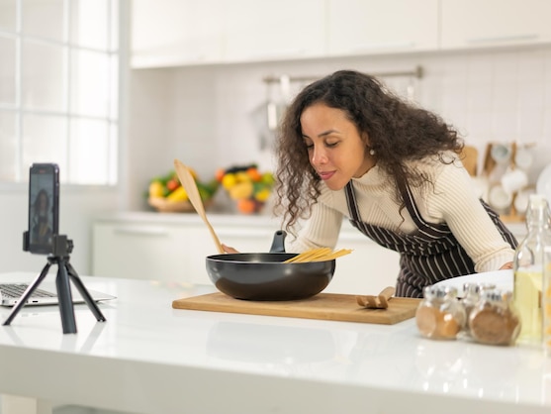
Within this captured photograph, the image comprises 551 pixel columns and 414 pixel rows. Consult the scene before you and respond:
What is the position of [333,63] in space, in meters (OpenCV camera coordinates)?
(0.31, -0.77, 4.47)

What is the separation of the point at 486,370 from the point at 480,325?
0.58 feet

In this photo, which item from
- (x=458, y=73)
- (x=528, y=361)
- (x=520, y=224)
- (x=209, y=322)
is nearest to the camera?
(x=528, y=361)

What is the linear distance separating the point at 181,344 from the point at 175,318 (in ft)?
0.86

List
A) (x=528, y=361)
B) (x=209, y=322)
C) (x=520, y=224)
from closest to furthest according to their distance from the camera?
(x=528, y=361), (x=209, y=322), (x=520, y=224)

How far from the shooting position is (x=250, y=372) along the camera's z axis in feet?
3.41

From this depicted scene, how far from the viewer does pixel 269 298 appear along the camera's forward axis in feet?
5.30

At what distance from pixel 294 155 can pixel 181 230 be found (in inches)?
82.6

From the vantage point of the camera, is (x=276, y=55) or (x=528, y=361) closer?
(x=528, y=361)

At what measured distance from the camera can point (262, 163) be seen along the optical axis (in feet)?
15.5

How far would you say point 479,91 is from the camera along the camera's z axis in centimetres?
417

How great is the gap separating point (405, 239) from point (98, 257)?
8.29 ft

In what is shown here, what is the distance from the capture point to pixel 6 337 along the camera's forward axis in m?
1.28

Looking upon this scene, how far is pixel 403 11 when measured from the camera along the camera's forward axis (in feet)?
12.9

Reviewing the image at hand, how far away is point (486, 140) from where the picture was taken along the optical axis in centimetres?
415

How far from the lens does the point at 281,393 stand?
102 cm

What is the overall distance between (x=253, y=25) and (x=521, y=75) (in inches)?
54.1

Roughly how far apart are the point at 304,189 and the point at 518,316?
3.55ft

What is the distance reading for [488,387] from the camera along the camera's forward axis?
3.16ft

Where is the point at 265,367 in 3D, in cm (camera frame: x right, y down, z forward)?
(-1, 21, 106)

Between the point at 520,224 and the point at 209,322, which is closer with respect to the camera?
the point at 209,322

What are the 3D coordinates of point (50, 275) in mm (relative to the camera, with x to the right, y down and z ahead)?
(-587, 180, 2162)

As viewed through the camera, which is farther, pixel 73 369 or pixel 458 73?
pixel 458 73
